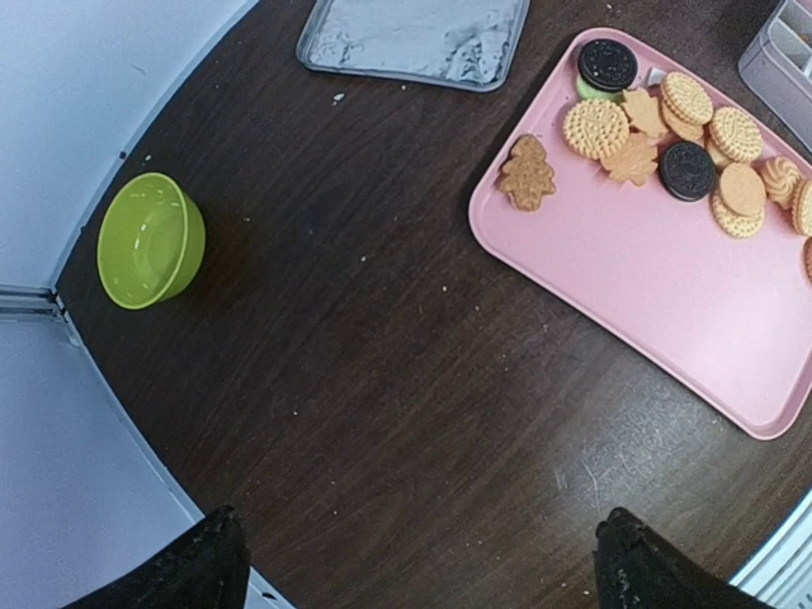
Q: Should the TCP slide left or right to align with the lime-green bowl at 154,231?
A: left
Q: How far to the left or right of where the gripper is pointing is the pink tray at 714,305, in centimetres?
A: 21.5 right
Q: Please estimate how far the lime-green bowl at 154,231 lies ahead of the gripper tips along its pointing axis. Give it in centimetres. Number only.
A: 27.3
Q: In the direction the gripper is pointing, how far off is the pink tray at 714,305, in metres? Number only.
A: 0.181
